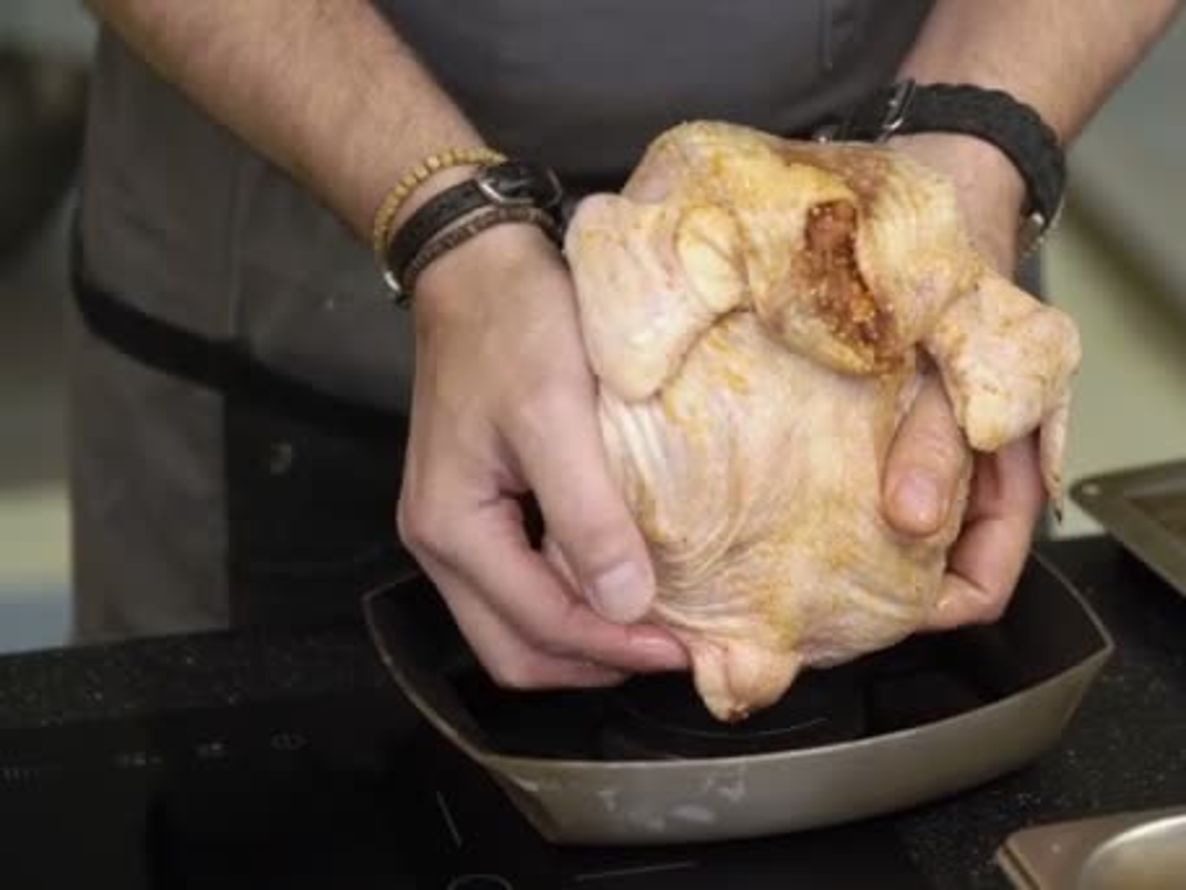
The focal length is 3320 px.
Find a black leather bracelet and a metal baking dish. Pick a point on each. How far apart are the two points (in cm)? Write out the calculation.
Black leather bracelet: pixel (971, 121), depth ≈ 127.5 cm
Metal baking dish: pixel (755, 784), depth ≈ 111.9 cm
Difference across the image ≈ 25.2 cm
Depth difference = 127.5 − 111.9 = 15.6 cm
Straight-line distance = √(difference across the image² + depth difference²) = √(25.2² + 15.6²) = 29.6 cm
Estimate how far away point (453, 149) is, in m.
1.221
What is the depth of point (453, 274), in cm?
117.7
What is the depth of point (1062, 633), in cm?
121.1
